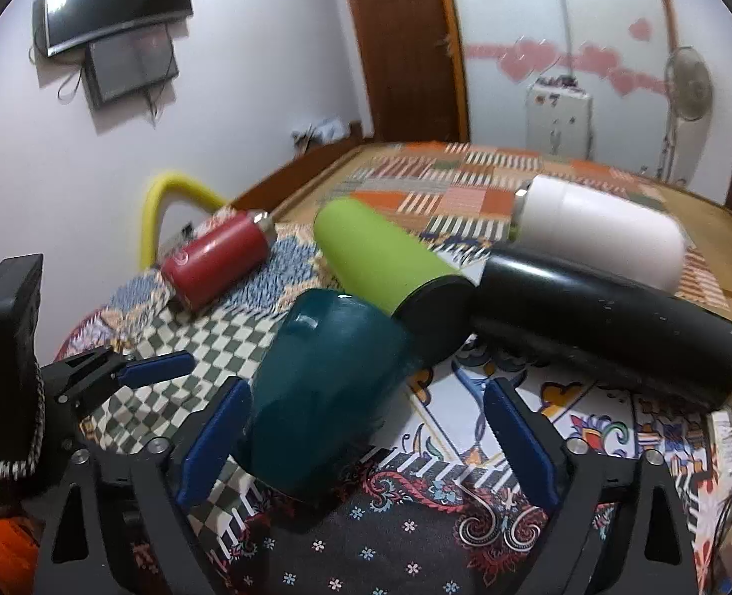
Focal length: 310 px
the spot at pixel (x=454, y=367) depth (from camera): 18 cm
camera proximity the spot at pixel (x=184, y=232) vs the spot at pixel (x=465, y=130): The spot at pixel (x=184, y=232)
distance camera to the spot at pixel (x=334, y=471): 12 cm
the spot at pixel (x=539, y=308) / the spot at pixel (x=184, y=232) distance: 144 cm
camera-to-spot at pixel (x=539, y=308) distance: 14 cm
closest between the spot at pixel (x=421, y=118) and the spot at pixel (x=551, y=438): The spot at pixel (x=551, y=438)
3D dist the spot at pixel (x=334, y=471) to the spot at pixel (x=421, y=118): 278 cm
